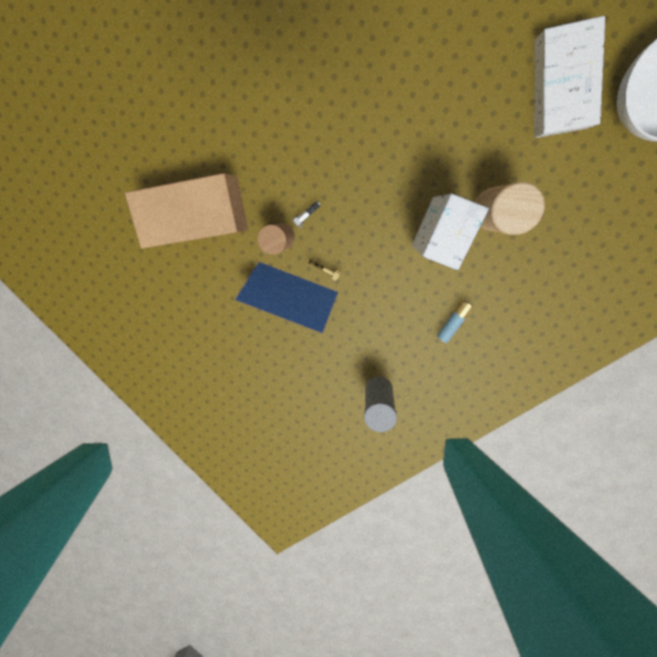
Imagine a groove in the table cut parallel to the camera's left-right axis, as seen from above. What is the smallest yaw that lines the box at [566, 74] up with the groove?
About 81 degrees.
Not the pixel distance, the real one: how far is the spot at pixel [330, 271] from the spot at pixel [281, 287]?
About 5.8 cm.
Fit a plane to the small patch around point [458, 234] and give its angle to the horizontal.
About 0 degrees.
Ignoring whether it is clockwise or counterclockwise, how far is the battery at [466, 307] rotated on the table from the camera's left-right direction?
About 60 degrees.
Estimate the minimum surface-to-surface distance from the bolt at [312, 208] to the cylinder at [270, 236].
About 0.8 cm.
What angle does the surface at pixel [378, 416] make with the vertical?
About 90 degrees.
